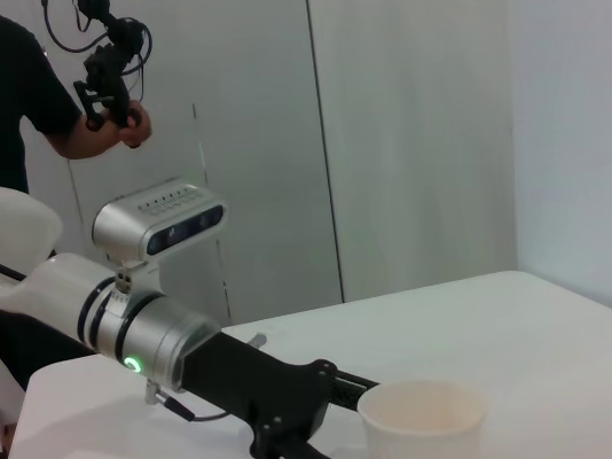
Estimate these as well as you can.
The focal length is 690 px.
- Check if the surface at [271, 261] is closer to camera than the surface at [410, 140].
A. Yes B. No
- B
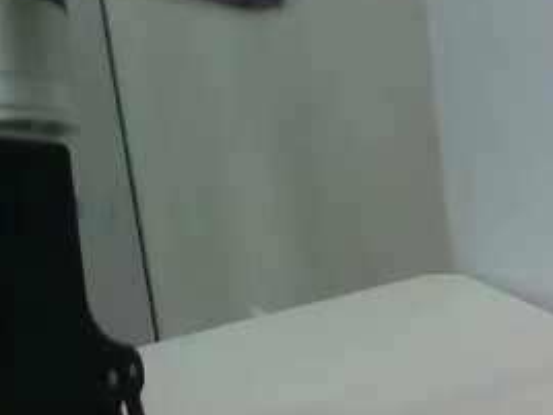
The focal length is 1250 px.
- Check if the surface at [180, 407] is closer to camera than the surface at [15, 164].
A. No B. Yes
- A
